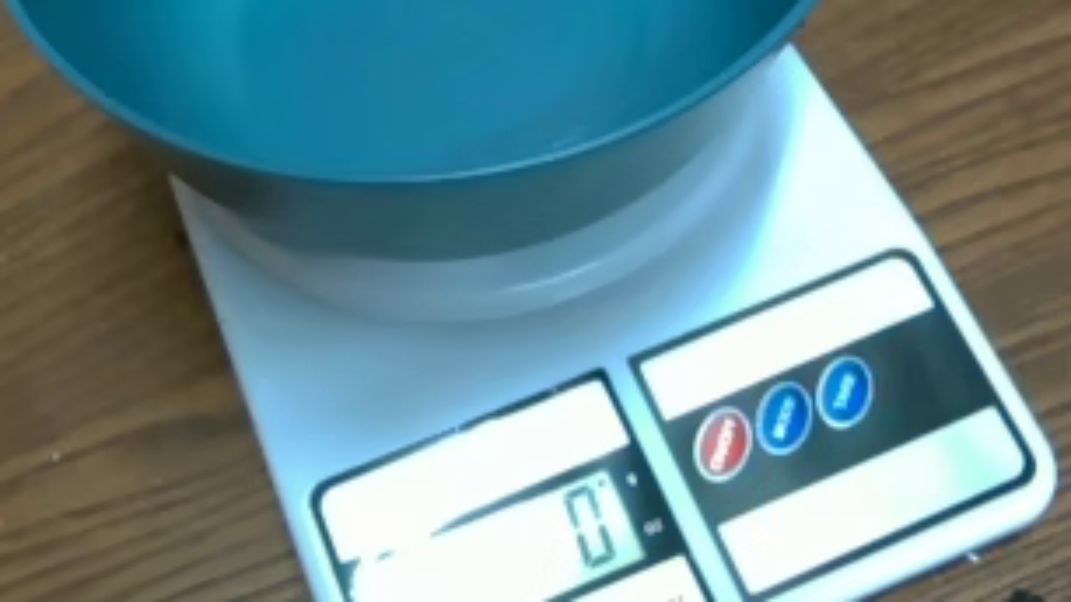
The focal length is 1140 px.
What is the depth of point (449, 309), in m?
0.240
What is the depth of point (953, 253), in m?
0.270
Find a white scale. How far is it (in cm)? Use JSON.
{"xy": [638, 435], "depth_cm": 23.7}
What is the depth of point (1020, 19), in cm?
29.9
